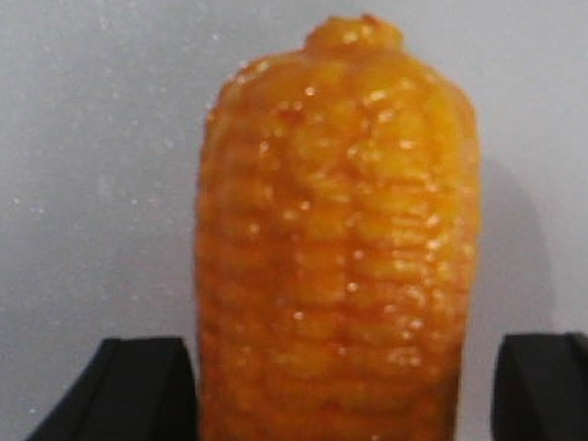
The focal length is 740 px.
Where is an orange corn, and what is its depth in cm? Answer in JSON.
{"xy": [334, 331], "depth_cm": 9.6}
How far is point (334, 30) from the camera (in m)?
0.11
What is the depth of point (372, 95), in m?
0.10
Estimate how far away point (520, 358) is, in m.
0.10
